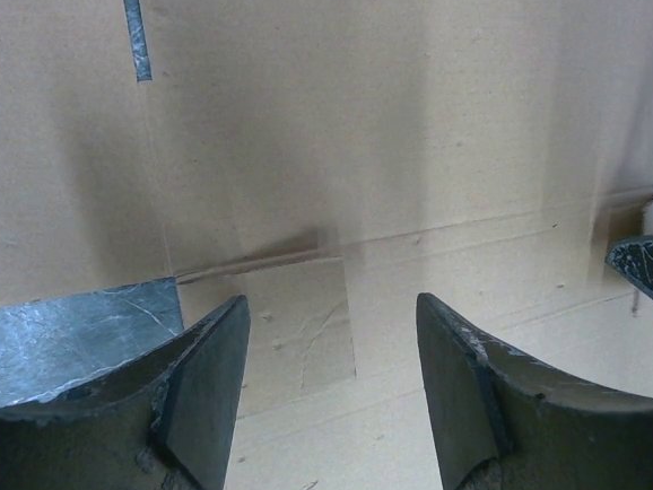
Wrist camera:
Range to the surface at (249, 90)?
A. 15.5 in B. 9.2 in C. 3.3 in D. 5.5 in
D.
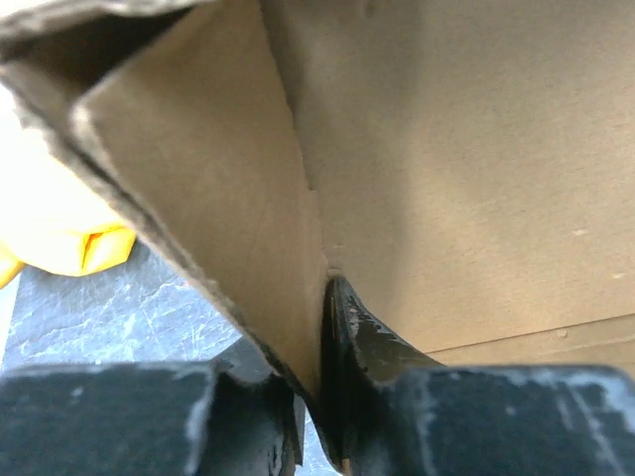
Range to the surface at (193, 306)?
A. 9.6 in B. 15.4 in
B.
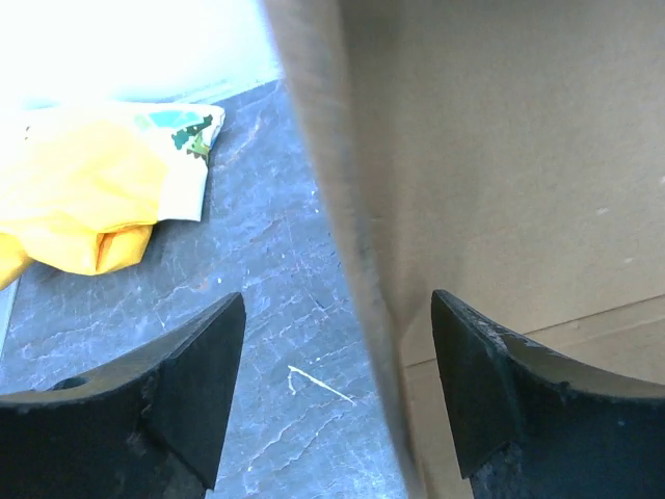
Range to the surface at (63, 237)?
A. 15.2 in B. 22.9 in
A.
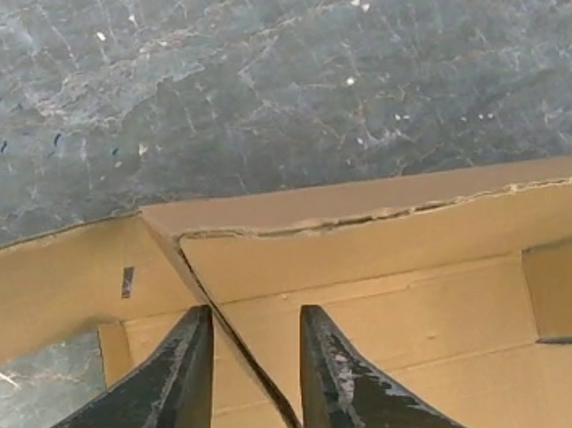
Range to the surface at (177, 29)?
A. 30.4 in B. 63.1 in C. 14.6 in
C.
